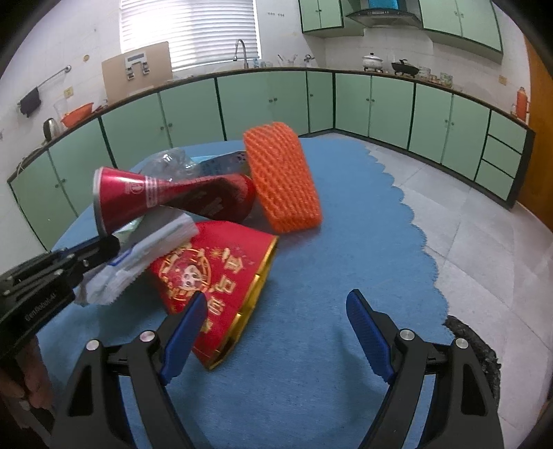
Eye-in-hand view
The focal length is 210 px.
Say how far the red box at (221,273) is from point (247,76). Answer in cm. Answer in a sentence.
=> Measured point to point, the red box at (221,273) and point (247,76) are 175 cm apart.
What's the distance from my viewpoint to point (352,378) in cm? Answer in a sentence.
=> As far as I can tell, point (352,378) is 10 cm from the camera.
I want to know how far the red box at (221,273) is from the camera. Answer in cm. Answer in a sentence.
=> Measured from the camera, the red box at (221,273) is 13 cm away.
How far from the camera would you say point (357,88) is in cm? Tell me briefly.
=> Measured from the camera, point (357,88) is 168 cm away.
How far away from the viewer does point (436,229) sit in cm? Answer in a sentence.
=> Relative to the camera, point (436,229) sits at a depth of 89 cm.
